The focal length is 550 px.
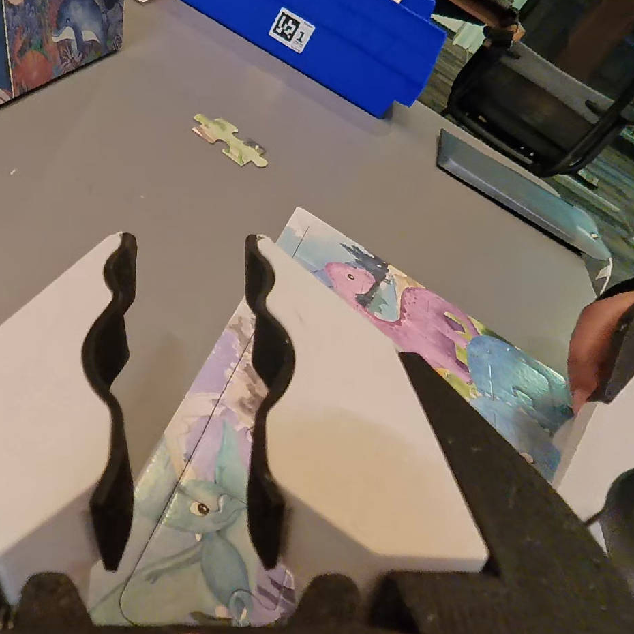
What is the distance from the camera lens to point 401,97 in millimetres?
605

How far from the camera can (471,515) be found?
75mm

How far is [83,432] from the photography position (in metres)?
0.07

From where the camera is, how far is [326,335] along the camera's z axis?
102 millimetres

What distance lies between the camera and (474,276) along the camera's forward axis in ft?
1.51

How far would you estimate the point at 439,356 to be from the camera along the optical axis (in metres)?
0.35

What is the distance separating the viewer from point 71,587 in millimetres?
56

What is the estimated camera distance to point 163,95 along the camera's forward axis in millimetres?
388

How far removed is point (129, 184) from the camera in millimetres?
292
